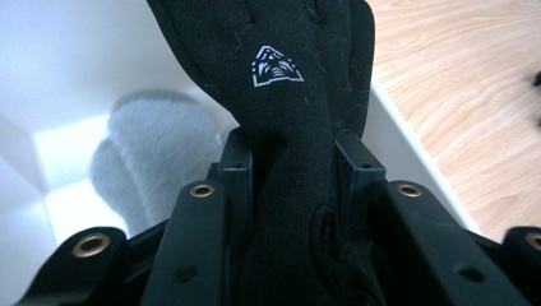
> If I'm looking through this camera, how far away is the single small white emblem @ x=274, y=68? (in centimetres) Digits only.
9.5
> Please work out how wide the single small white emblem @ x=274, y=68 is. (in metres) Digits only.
0.014
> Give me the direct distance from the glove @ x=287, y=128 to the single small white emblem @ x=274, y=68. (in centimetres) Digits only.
2.2
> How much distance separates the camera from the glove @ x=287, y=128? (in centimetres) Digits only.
8.9
